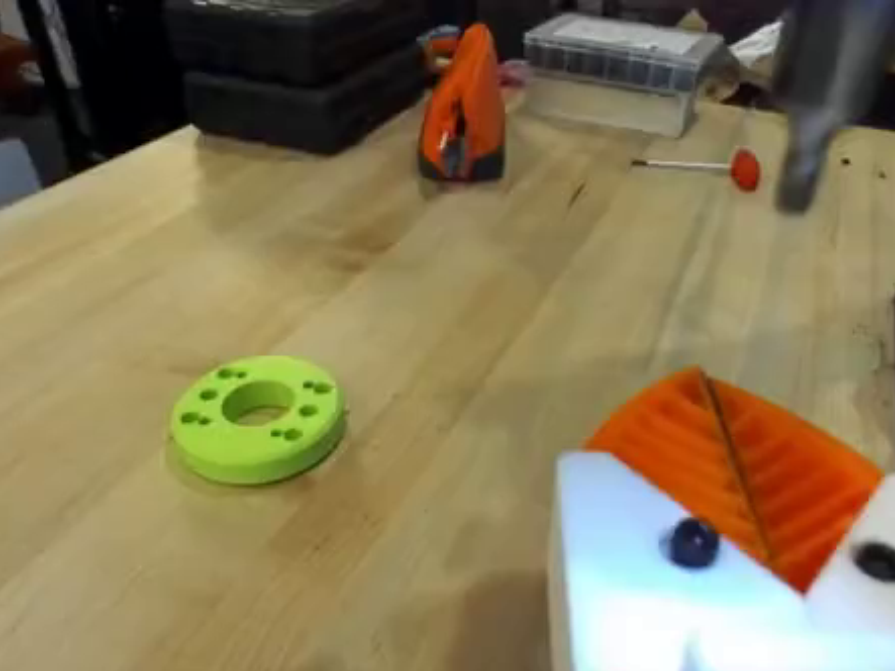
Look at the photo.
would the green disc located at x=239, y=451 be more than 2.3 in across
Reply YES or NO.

YES

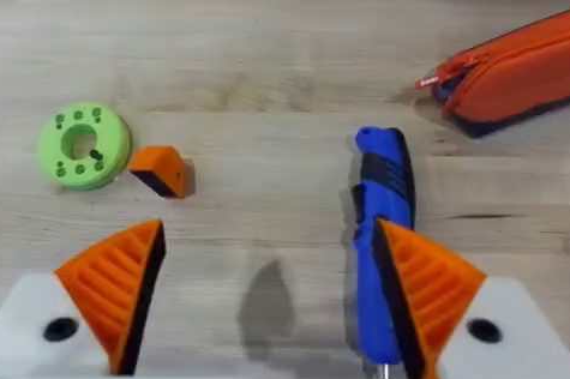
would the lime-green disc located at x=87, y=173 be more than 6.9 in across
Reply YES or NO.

NO

